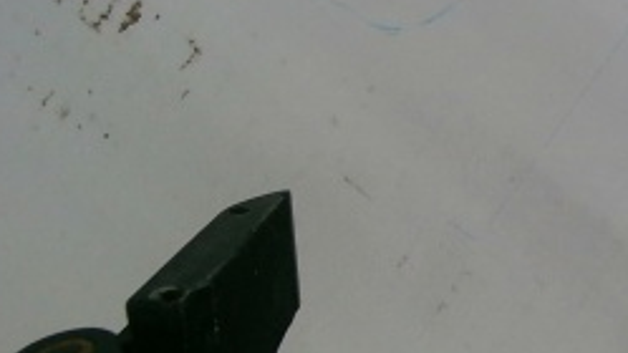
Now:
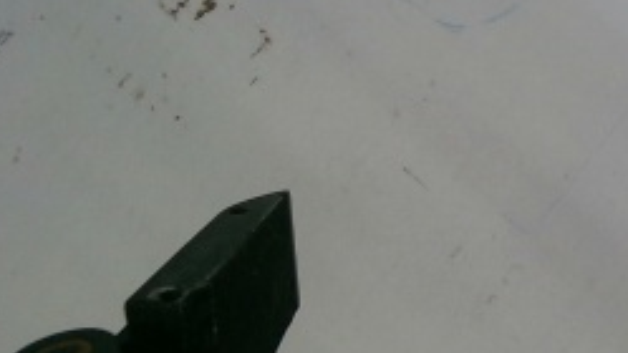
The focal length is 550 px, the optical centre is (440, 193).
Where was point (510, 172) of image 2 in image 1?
[454, 178]
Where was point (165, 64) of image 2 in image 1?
[90, 80]
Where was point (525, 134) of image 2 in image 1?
[468, 138]
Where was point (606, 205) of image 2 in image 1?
[553, 207]
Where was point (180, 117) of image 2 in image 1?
[109, 134]
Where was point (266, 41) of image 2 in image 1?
[195, 52]
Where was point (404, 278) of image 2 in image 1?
[350, 291]
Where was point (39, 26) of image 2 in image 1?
out of view
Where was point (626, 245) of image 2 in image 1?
[575, 247]
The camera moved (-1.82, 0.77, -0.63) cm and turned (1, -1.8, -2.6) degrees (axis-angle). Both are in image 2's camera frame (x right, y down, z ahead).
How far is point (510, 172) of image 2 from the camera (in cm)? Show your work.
Same point in image 1: (454, 178)
Lens distortion: small
With the camera's turn undone = (454, 178) rotated by (-1, 1.8, 2.6) degrees = (472, 189)
Parallax in x = 472 - 510 = -38 px
Pixels from centre = 472 - 440 = 32 px
Depth = (focal length * move right - pixels from centre * move ahead) / parallax = (550 * (-1.82) - 32 * (-0.63)) / (-38) = (-1001 - (-20.16)) / (-38) = -980.84 / (-38) = 25.8 cm
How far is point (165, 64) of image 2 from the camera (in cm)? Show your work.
Same point in image 1: (90, 80)
Lens distortion: small
With the camera's turn undone = (90, 80) rotated by (-1, 1.8, 2.6) degrees = (120, 77)
Parallax in x = 120 - 165 = -45 px
Pixels from centre = 120 - 440 = -320 px
Depth = (focal length * move right - pixels from centre * move ahead) / parallax = (550 * (-1.82) - (-320) * (-0.63)) / (-45) = (-1001 - 201.6) / (-45) = -1202.6 / (-45) = 26.7 cm
